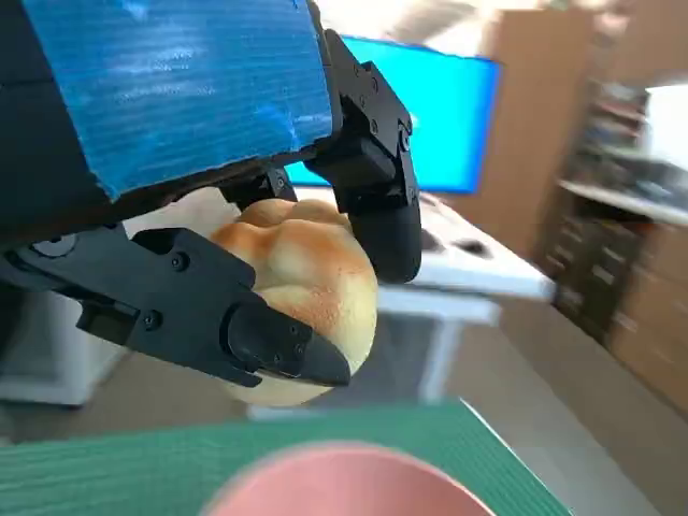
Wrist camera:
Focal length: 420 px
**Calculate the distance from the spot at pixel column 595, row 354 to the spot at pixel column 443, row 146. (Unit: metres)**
1.99 m

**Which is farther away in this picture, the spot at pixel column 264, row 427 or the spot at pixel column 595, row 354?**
the spot at pixel column 595, row 354

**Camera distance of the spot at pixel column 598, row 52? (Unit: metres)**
2.64 m

